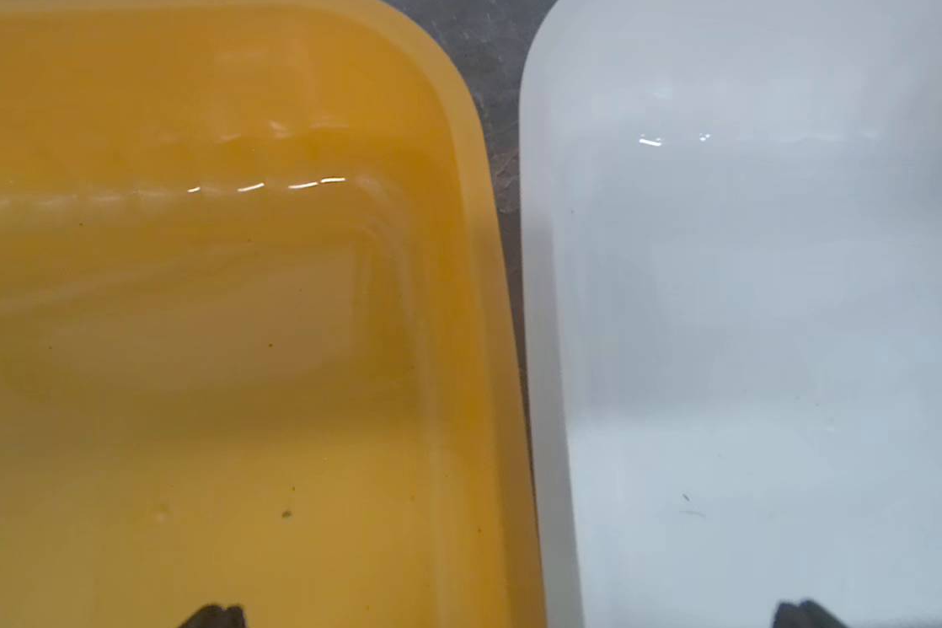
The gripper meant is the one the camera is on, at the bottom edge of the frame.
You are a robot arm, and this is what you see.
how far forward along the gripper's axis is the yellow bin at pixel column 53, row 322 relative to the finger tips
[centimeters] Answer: Approx. 10.6 cm.
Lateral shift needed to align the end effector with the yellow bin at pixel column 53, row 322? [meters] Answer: 0.152 m to the left.
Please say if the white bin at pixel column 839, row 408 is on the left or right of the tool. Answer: Right.
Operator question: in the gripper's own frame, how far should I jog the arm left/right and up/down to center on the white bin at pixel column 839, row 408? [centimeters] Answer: 11.8 cm to the right; 3.2 cm down.
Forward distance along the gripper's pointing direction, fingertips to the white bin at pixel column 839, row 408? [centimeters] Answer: Approx. 10.0 cm.
